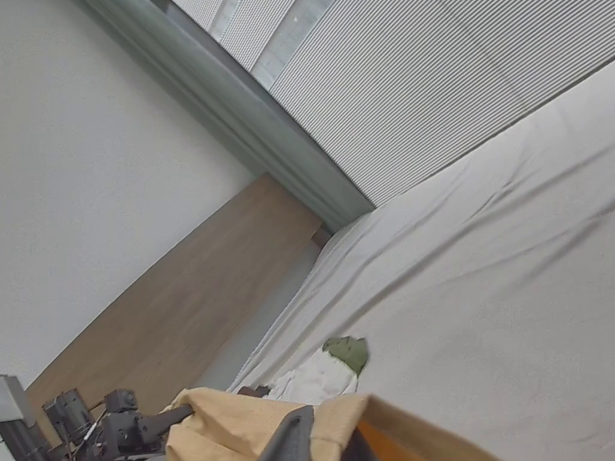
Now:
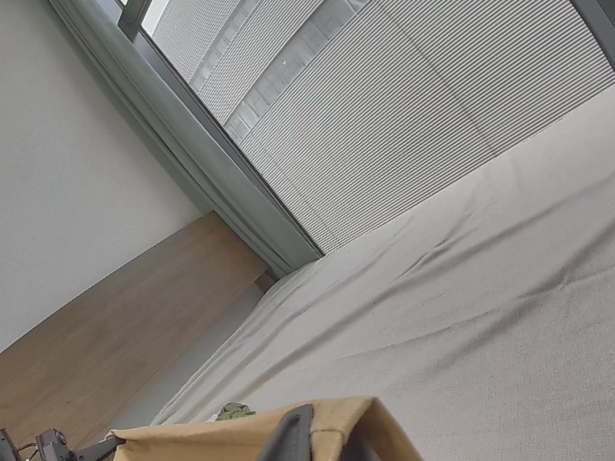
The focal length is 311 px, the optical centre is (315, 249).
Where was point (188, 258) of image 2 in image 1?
[250, 219]
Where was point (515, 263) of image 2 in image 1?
[577, 196]
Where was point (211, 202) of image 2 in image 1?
[265, 164]
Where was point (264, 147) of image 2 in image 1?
[312, 107]
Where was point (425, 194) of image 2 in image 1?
[473, 143]
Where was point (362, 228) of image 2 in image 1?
[413, 178]
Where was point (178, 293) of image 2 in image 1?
[246, 252]
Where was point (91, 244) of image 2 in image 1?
[158, 214]
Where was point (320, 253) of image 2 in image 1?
[372, 204]
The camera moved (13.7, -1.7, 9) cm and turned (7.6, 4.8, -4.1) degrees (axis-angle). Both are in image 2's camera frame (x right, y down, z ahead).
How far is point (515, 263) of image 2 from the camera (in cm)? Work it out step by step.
In image 1: (577, 196)
Lens distortion: too large to triangulate
Depth ≈ 36.1 cm
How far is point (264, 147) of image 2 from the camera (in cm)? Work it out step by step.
In image 1: (312, 107)
Lens distortion: too large to triangulate
Depth ≈ 131.6 cm
